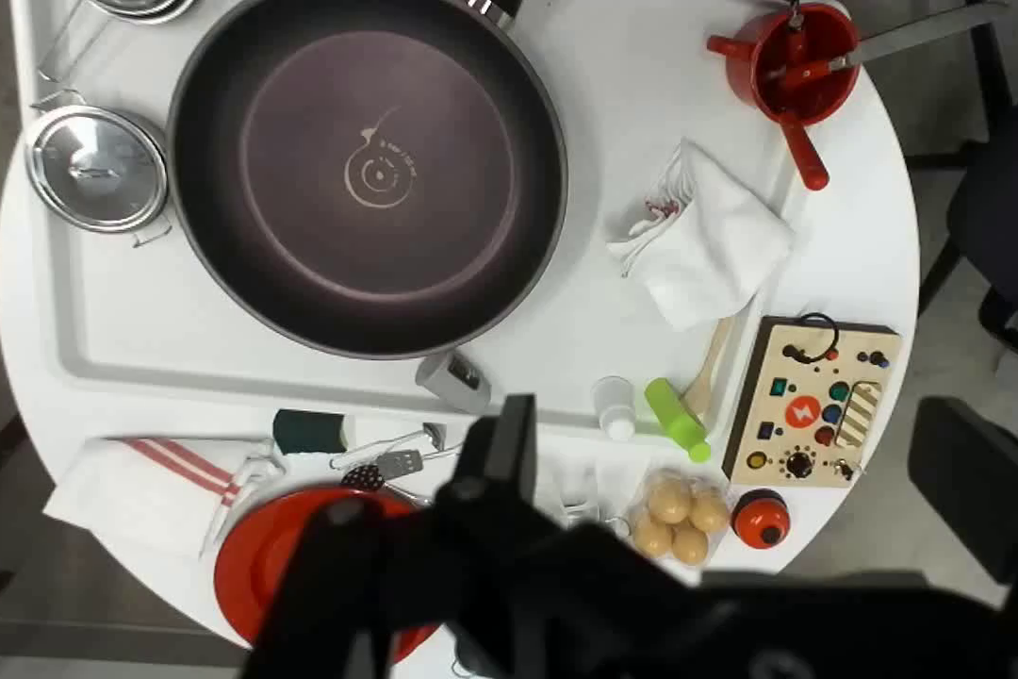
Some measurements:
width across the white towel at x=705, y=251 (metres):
0.13
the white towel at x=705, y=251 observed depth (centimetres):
63
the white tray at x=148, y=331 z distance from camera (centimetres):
64
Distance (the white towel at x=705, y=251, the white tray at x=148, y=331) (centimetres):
52
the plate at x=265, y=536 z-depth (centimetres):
73
